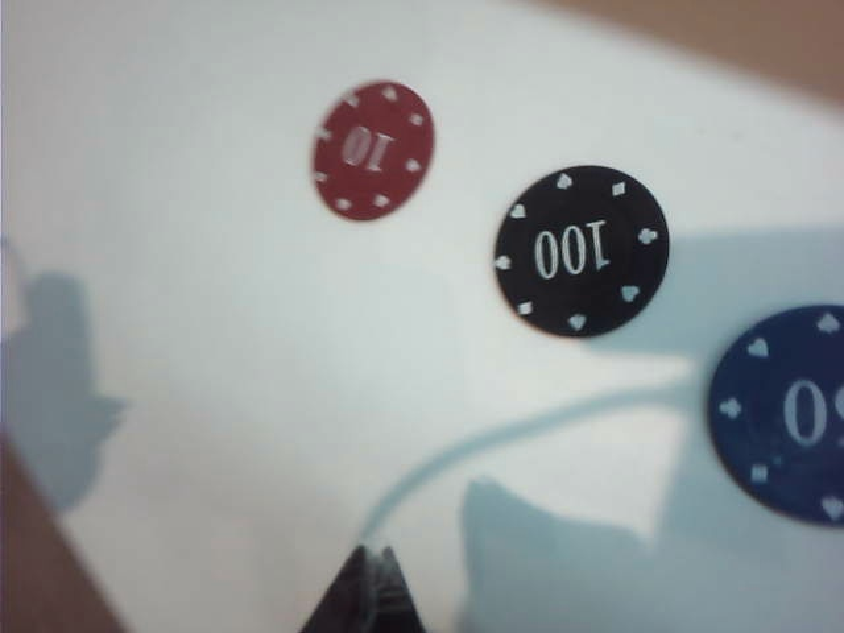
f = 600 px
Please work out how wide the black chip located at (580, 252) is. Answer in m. 0.038 meters.
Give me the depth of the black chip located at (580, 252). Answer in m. 0.133 meters.
